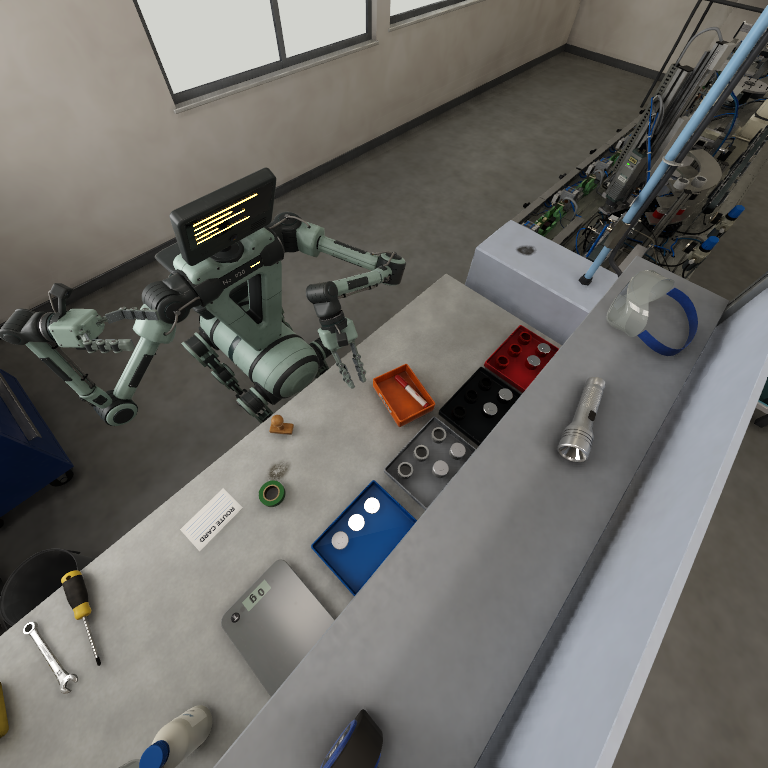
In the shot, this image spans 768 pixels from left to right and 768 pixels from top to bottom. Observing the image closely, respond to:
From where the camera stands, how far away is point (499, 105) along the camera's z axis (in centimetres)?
390.2

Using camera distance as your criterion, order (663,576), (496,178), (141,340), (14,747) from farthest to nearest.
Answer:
(496,178), (141,340), (14,747), (663,576)

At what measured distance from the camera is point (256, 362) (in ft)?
4.282

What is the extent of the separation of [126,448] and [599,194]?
8.614ft

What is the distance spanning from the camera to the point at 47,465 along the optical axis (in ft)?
4.841

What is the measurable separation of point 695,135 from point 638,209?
178 millimetres

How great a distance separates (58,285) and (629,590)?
3.506ft

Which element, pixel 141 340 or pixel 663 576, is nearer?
pixel 663 576

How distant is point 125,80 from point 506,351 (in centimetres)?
237.3

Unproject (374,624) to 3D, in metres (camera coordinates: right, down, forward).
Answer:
(-0.012, 0.305, 0.442)

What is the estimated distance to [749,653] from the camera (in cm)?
140.7

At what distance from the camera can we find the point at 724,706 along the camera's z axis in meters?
1.320

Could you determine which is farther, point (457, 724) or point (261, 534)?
point (261, 534)

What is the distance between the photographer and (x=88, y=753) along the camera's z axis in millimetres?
642

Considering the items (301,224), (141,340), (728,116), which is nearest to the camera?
(141,340)

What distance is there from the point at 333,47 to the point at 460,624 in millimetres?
3501

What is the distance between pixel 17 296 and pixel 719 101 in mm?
3091

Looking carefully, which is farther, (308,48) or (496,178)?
(496,178)

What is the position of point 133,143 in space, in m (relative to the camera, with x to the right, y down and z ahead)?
(-1.427, -1.370, 1.986)

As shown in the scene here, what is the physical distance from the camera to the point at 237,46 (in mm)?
2135

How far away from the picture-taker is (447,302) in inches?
49.19

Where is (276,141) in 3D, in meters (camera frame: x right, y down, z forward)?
(-0.801, -1.806, 2.597)

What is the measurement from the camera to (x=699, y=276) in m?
2.554
